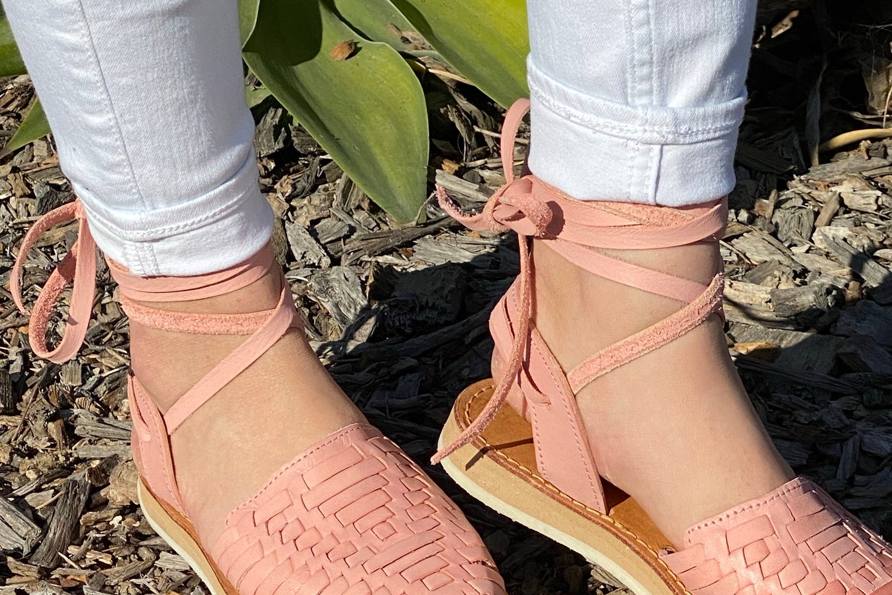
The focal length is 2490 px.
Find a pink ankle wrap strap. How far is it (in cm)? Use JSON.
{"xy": [589, 255], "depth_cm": 90.0}
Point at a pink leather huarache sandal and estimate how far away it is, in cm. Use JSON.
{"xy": [735, 562], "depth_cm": 91.1}
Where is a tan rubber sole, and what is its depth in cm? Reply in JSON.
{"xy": [647, 572], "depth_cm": 94.0}
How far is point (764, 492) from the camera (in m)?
0.921
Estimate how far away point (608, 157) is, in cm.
87.2
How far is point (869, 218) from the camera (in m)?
1.255
